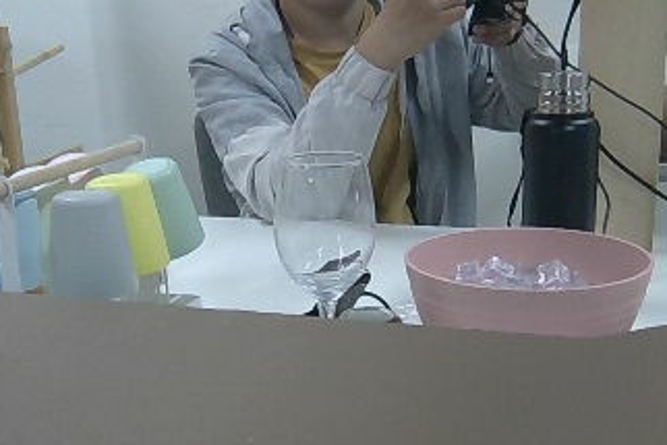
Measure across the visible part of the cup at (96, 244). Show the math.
Physical size ≈ 6.5 cm
Edges: (48, 244), (129, 244)
Apparent size = 129 - 48 = 81 px
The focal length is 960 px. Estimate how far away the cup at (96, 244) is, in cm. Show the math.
Depth = focal length * physical size / apparent size = 960 * 6.5 / 81 = 77.0 cm
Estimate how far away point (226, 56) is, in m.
1.460
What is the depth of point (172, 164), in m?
0.910
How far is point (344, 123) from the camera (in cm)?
122.2
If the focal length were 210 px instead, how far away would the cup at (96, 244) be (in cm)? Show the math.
Depth = focal length * physical size / apparent size = 210 * 6.5 / 81 = 16.9 cm
